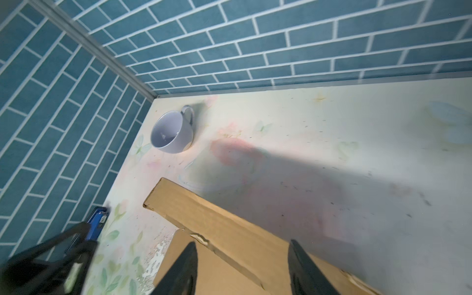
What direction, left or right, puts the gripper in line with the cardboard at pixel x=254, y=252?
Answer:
right
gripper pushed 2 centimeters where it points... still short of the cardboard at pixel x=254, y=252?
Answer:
Yes.
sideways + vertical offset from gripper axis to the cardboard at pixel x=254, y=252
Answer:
Right by 1.7 centimeters; down by 8.7 centimeters.
